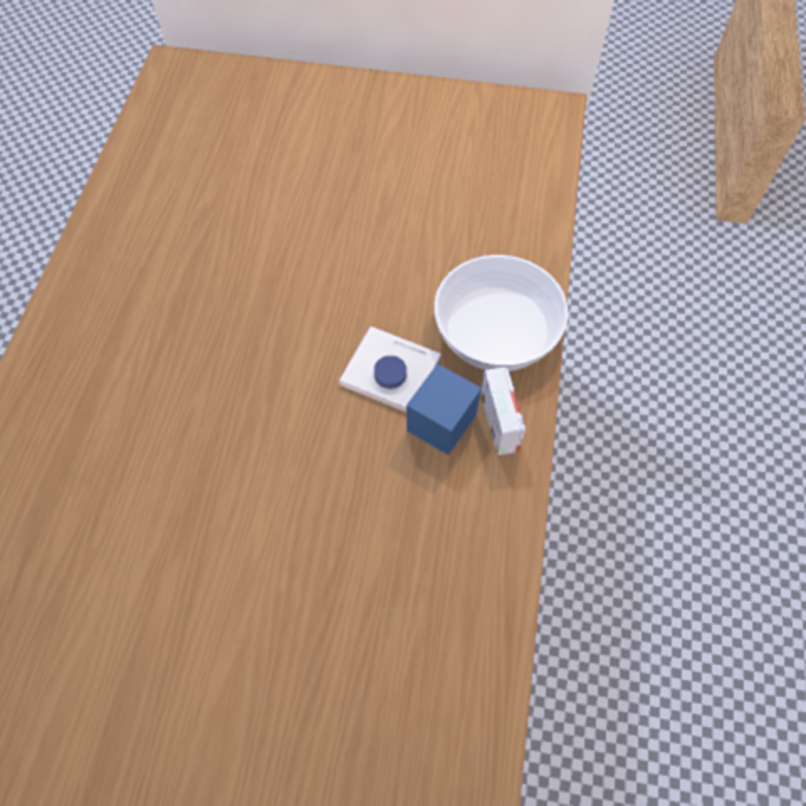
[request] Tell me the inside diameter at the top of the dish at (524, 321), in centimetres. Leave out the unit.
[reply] 13.3
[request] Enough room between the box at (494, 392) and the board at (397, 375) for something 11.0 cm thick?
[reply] No
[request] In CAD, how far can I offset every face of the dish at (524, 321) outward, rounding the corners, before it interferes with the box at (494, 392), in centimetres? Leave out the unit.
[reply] 0.9
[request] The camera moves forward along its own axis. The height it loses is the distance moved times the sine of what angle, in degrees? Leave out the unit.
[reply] 62
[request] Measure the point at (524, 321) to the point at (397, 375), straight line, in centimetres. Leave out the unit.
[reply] 16.0
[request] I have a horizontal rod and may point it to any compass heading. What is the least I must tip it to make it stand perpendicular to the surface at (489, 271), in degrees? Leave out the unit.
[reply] 20
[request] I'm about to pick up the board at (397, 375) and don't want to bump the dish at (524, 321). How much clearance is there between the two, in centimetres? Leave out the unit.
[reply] 1.2
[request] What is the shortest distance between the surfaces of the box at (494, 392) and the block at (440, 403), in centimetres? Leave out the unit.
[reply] 0.9
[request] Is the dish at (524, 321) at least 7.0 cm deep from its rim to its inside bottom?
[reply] No
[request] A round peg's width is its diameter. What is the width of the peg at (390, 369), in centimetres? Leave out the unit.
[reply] 3.5
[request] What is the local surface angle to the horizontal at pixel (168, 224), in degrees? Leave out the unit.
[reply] 0
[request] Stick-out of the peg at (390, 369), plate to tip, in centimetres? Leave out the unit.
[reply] 1.1
